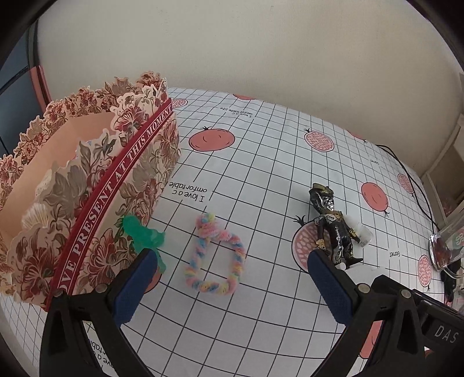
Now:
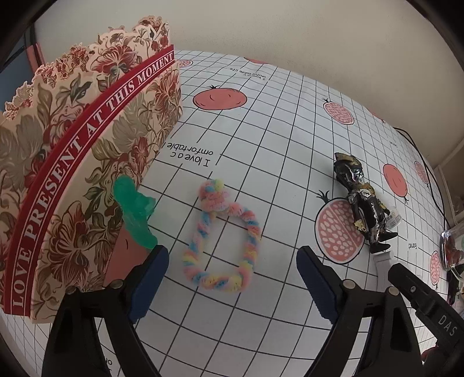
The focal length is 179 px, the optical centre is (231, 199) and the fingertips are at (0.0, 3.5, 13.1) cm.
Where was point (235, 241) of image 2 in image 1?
[225, 260]
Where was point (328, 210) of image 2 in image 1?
[304, 231]
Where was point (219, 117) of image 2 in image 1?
[211, 158]
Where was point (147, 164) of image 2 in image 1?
[156, 199]
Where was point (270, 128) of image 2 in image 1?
[254, 165]
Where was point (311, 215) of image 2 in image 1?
[288, 236]
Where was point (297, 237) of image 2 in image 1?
[276, 255]
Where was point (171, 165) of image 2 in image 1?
[173, 201]
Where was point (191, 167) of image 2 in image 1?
[189, 202]
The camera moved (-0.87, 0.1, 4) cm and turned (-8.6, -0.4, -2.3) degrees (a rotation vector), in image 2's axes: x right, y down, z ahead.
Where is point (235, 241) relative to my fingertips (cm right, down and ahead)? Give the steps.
Match in image 1: (225, 260)
Lens distortion: too large to triangulate
Depth ≈ 13.1 cm
Right of the camera = (x - centre x) · depth / focal length = (235 - 231) · 13.1 / 179 = 0.3 cm
Down from the camera = (y - centre y) · depth / focal length = (241 - 199) · 13.1 / 179 = 3.1 cm
Offset = (right, down, depth) - fingertips = (0.3, 3.1, 13.1) - (0.0, 3.5, 13.1) = (0.3, -0.4, 0.0) cm
Between the fingers? yes
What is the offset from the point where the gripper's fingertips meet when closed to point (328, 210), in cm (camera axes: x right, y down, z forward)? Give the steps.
Match in image 1: (304, 231)
Lens distortion: too large to triangulate
Depth ≈ 15.1 cm
Right of the camera ≈ 9.2 cm
Down from the camera ≈ 1.0 cm
Offset = (right, down, depth) - fingertips = (9.2, 1.0, 15.1) - (0.0, 3.5, 13.1) = (9.2, -2.5, 2.0) cm
Between the fingers? no
